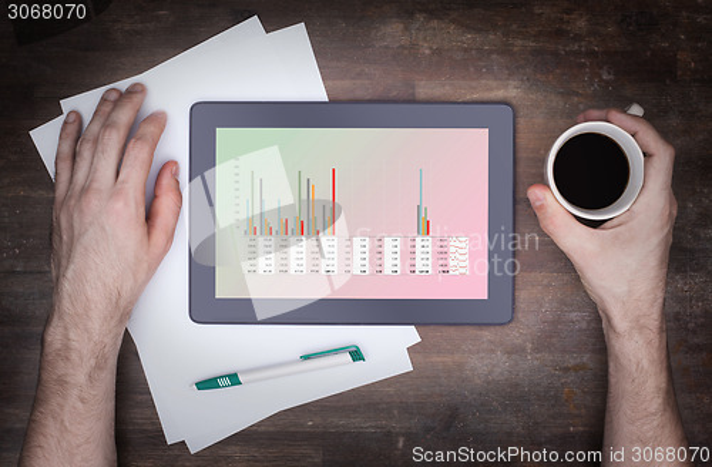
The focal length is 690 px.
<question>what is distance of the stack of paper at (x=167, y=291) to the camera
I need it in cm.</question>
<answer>~57.2cm</answer>
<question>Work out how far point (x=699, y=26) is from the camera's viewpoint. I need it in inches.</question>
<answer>~22.1in</answer>
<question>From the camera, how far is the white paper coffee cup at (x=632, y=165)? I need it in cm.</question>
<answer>~50.6cm</answer>
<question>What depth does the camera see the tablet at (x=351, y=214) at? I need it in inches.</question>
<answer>~22.1in</answer>
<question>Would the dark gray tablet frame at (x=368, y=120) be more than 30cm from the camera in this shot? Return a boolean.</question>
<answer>true</answer>
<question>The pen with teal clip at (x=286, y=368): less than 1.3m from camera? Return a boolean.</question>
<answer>true</answer>
